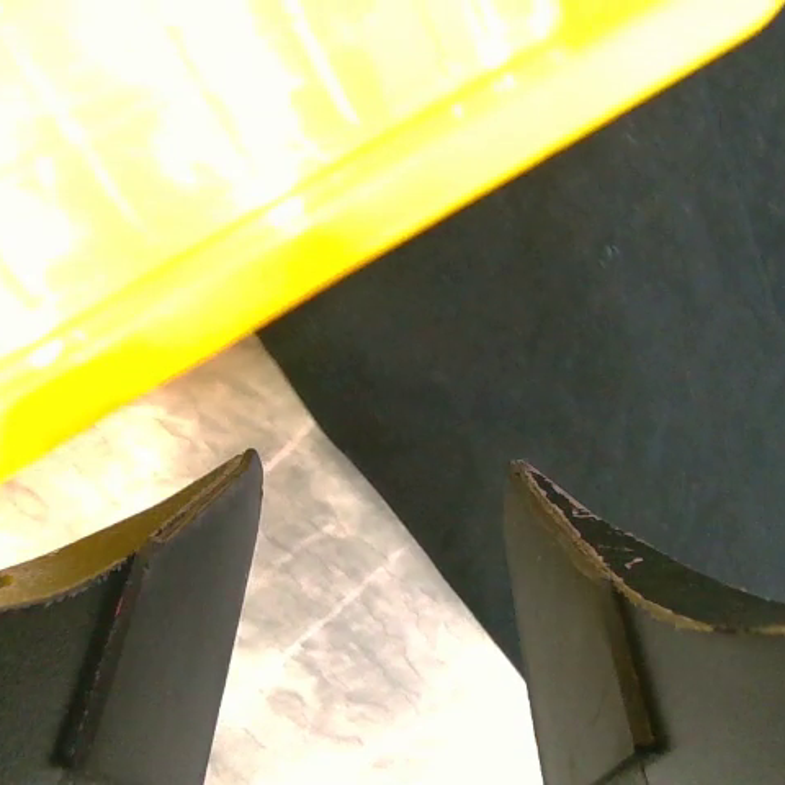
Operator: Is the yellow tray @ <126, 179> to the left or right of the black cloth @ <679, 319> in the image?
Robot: left
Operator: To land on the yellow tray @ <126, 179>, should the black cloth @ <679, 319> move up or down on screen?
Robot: up
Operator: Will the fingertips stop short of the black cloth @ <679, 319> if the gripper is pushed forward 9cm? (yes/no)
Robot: no
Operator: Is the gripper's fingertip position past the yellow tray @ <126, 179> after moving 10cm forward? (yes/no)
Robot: yes
